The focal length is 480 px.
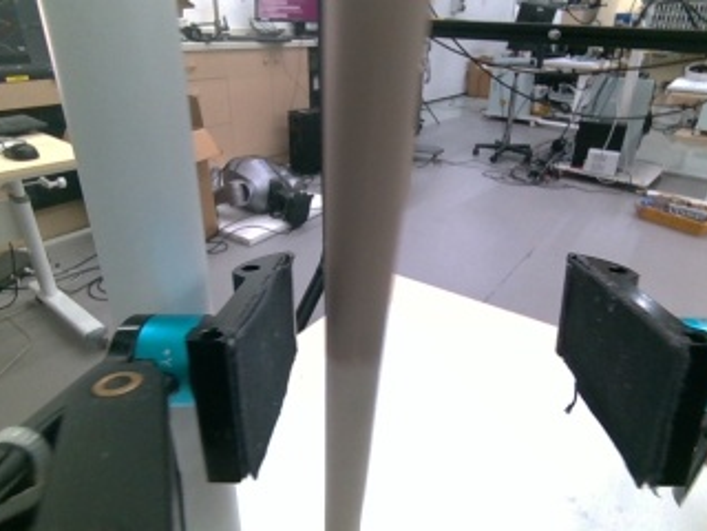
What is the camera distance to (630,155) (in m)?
3.34

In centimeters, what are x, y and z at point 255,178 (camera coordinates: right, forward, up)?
(-50.8, 253.7, 45.5)

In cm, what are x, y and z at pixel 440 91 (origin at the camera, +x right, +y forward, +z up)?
(94.7, 511.8, 187.1)

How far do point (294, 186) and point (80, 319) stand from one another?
4.157ft

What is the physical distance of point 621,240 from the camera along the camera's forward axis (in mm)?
2481

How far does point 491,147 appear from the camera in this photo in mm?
3911

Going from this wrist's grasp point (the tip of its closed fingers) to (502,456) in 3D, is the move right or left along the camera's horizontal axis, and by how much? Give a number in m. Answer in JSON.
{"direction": "right", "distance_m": 0.125}

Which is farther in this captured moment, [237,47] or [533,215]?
[237,47]

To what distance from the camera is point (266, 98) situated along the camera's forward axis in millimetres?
3235

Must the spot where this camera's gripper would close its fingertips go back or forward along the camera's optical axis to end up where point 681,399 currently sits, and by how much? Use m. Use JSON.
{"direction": "back", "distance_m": 0.048}

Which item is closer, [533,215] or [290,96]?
[533,215]

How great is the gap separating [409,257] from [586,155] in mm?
1926

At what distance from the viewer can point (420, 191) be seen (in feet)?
10.15

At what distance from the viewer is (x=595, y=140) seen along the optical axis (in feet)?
10.83

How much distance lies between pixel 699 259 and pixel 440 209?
1362 mm

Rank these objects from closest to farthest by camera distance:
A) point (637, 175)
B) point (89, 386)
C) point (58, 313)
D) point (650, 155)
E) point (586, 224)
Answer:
point (89, 386) → point (58, 313) → point (586, 224) → point (637, 175) → point (650, 155)

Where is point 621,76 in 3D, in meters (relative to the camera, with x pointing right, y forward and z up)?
(1.904, 3.267, 1.340)

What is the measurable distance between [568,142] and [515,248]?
5.442 ft

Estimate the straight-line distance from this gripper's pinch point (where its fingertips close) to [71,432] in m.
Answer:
0.07

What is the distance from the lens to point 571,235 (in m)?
2.51

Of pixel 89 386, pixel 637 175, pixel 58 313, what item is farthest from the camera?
pixel 637 175

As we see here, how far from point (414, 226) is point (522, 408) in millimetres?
2120

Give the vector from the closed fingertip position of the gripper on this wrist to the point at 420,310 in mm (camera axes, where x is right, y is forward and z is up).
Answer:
(79, 558, -56)

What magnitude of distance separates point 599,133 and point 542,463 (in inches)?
135.06

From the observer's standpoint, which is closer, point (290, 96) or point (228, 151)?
point (228, 151)

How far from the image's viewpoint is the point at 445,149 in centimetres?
406.2

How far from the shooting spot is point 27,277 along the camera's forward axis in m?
2.03
